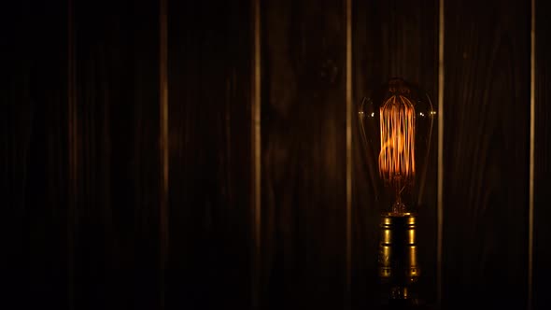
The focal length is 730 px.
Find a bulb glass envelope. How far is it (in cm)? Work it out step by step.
Position in the image: (397, 143)
Opposite edges: (396, 78), (399, 213)
Size in pixels = √((399 - 396)² + (213 - 78)²) = 135 px
Physical size ≈ 11.5 cm
Depth = focal length × physical size / size in pixels = 730 × 11.5 / 135 = 62.2 cm
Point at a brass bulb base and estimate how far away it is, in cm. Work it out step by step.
Position in the image: (398, 256)
Opposite edges: (398, 213), (399, 299)
Size in pixels = √((399 - 398)² + (299 - 213)²) = 86 px
Physical size ≈ 7.0 cm
Depth = focal length × physical size / size in pixels = 730 × 7.0 / 86 = 59.4 cm
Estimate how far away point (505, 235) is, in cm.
69.1
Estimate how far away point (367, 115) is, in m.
0.630
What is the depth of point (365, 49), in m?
0.694
